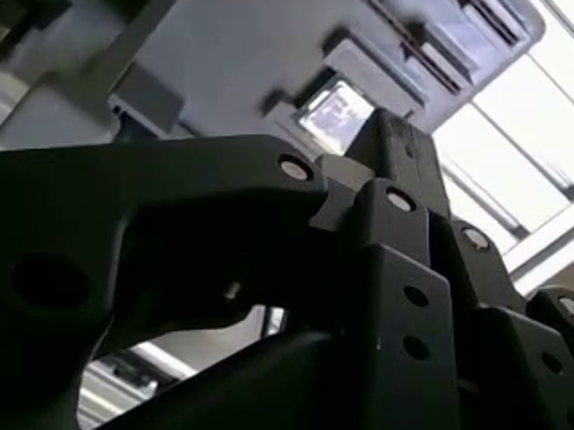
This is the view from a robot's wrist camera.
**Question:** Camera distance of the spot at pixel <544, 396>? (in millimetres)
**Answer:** about 80mm

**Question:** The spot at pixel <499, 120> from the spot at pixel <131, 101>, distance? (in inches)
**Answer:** about 7.5in

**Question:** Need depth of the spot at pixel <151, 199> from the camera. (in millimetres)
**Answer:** about 94mm

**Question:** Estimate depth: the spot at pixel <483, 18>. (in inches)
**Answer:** about 13.0in

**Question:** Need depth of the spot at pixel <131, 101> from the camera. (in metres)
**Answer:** about 0.343m

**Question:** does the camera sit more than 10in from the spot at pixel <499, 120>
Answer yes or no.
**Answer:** yes

